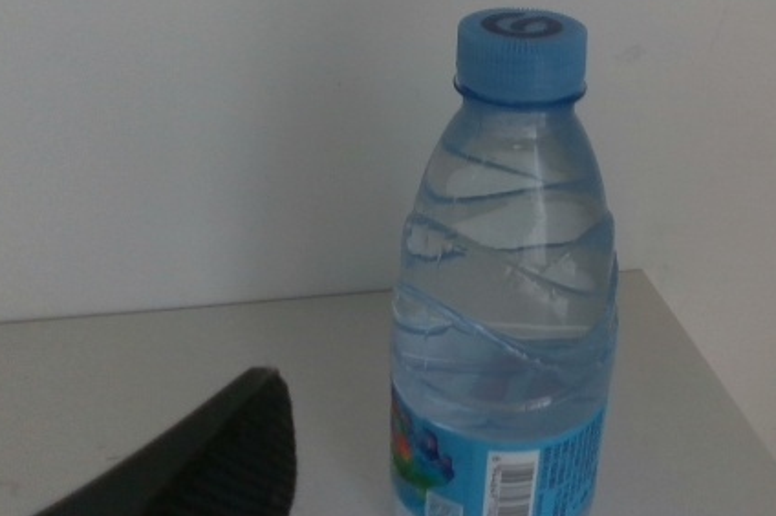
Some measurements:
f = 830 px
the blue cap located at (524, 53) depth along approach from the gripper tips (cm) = 9.4
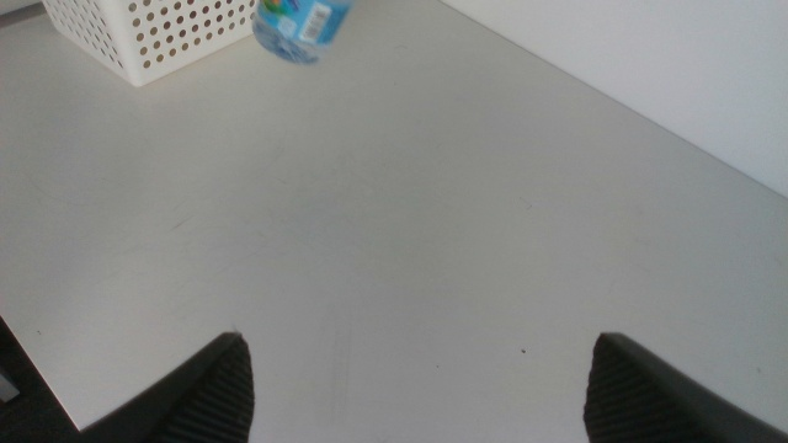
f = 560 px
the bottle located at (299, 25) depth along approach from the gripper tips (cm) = 33.1
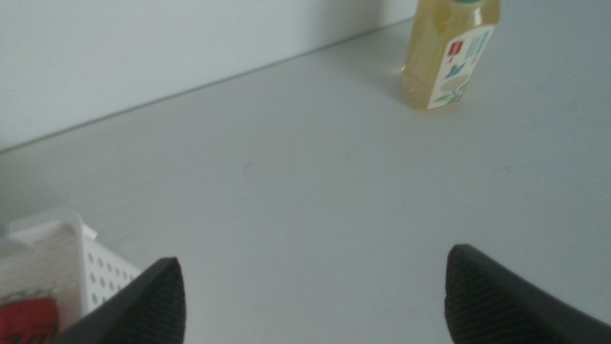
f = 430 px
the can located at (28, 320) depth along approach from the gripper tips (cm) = 18.5
